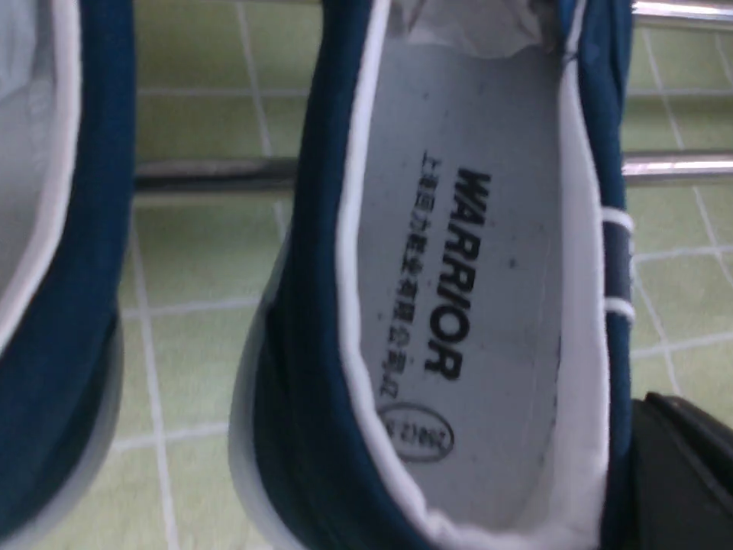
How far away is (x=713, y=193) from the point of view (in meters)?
0.308

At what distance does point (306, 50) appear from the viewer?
0.256m

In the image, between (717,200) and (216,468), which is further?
(717,200)

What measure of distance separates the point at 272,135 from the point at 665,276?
16.9 cm

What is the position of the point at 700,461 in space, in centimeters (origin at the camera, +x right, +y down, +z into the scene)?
(4.6, 2.6, 9.5)

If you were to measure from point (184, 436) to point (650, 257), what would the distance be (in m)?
0.197

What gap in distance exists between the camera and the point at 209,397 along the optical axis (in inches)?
8.32

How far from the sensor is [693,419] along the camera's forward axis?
0.101 meters

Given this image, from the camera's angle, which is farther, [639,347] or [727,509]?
[639,347]

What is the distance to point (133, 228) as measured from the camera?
22.0cm

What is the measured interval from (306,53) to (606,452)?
0.201 metres

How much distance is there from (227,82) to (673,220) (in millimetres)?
192

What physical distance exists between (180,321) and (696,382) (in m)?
0.199

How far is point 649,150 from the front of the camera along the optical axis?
30.1 cm

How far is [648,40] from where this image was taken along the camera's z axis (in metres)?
0.323

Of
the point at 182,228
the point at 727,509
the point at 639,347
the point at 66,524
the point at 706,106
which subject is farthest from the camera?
the point at 706,106

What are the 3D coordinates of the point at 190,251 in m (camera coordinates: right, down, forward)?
(-0.057, -0.007, 0.223)

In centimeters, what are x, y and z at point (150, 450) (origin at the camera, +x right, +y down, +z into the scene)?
(-6.3, 5.1, 20.2)

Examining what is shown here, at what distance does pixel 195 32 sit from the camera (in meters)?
0.244

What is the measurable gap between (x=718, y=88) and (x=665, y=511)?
30.3 cm

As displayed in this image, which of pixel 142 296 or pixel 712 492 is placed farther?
pixel 142 296

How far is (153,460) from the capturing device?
0.201 meters

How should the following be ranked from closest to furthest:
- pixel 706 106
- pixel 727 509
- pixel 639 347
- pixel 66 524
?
pixel 727 509 → pixel 66 524 → pixel 639 347 → pixel 706 106
